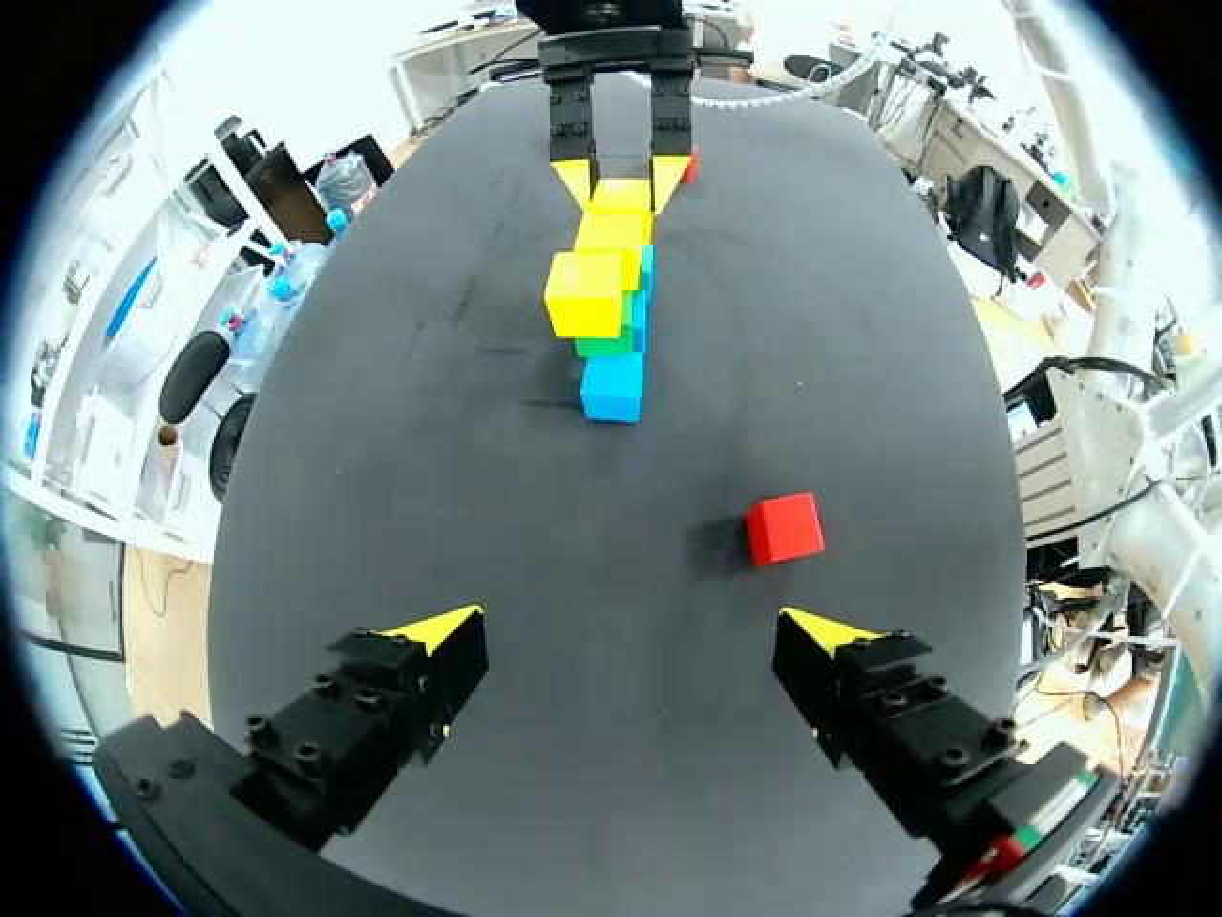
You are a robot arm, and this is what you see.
To get the small red cube @ (783, 526) over to the yellow cube @ (583, 297), would it have to go right or left in the image?
A: left
B: right
Answer: A
width of the blue cube @ (613, 383) more than 0.52 inches?
A: No
B: Yes
Answer: B
Is the yellow cube @ (583, 297) located up or down from the small red cube @ (783, 526), as seen in the picture?
A: down
B: up
Answer: B
Which 3D move takes the small red cube @ (783, 526) to the blue cube @ (613, 383), stated as camera left/right, up/down and forward/back distances?
A: left 3.3 inches, down 2.9 inches, forward 0.9 inches
B: left 3.3 inches, up 2.9 inches, forward 0.9 inches
C: right 3.3 inches, up 2.9 inches, forward 0.9 inches
D: right 3.3 inches, down 2.9 inches, forward 0.9 inches
Answer: B
